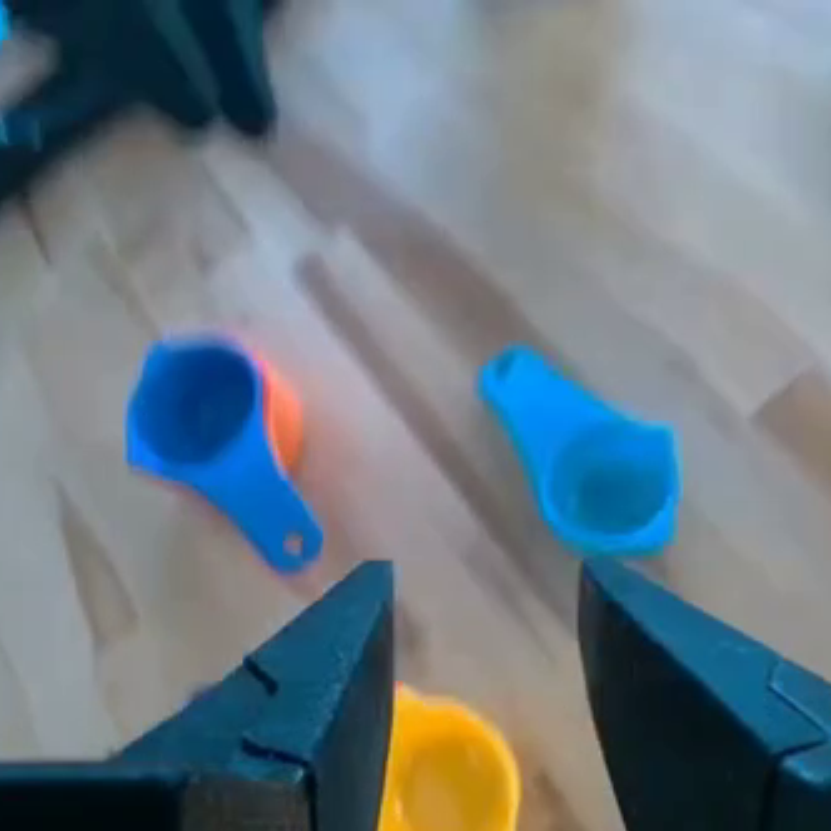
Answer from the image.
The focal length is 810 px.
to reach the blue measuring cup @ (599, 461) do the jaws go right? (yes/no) yes
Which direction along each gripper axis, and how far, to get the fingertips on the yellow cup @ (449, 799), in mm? 3 mm right; 217 mm down; 189 mm forward.
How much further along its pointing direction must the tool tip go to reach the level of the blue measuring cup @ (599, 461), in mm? Approximately 257 mm.
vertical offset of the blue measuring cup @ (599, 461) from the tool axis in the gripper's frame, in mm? 81 mm down.
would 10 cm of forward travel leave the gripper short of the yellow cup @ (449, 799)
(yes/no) yes
